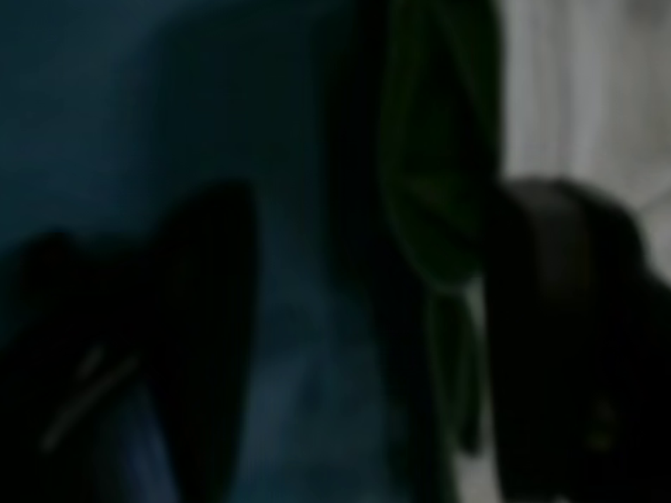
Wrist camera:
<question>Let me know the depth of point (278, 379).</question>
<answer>5.7 in</answer>
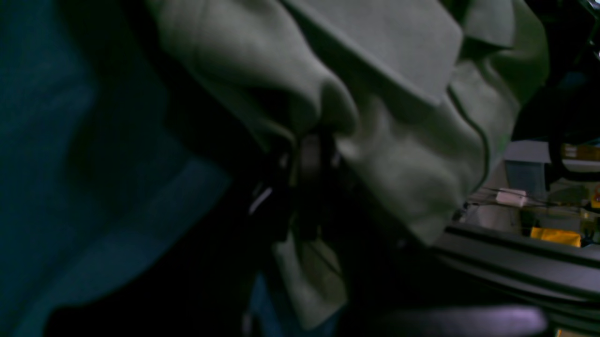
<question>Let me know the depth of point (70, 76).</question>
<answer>3.3 in</answer>
